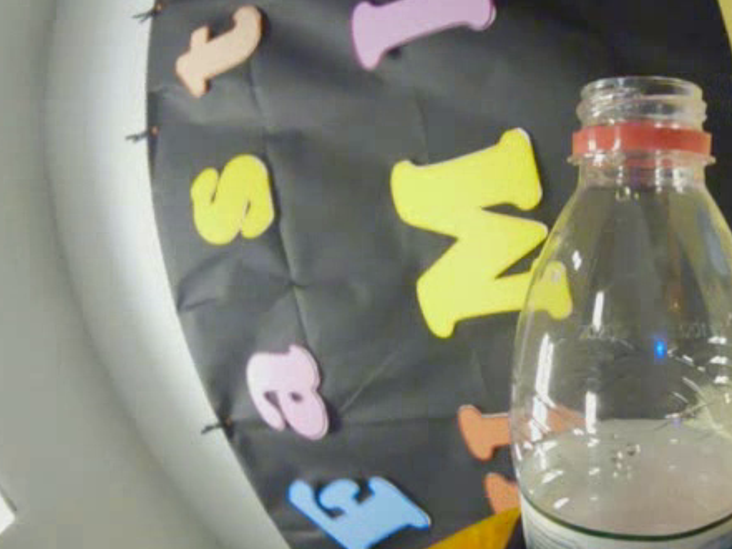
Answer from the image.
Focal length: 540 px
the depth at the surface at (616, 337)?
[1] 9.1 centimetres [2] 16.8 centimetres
[1] 9.1 centimetres
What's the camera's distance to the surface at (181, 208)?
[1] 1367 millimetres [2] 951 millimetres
[1] 1367 millimetres
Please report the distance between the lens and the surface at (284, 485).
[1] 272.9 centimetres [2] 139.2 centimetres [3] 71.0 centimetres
[2] 139.2 centimetres
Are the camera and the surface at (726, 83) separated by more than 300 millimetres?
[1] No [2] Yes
[2] Yes
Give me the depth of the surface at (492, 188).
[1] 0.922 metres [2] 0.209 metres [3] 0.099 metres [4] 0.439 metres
[1] 0.922 metres
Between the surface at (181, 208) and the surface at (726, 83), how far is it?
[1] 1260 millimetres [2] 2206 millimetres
[1] 1260 millimetres
